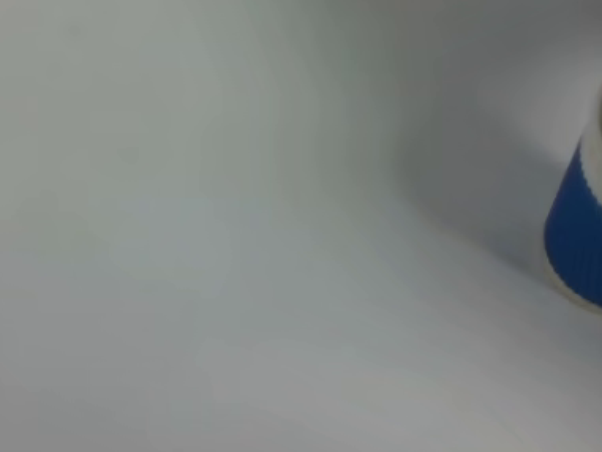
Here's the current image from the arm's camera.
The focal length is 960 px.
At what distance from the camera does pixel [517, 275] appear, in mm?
Around 455 mm

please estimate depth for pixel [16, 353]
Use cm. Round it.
Around 42 cm

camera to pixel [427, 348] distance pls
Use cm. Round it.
Around 43 cm

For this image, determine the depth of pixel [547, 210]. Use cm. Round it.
Around 47 cm

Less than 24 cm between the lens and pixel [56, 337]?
No

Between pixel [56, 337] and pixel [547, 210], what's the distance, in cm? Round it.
Around 24 cm

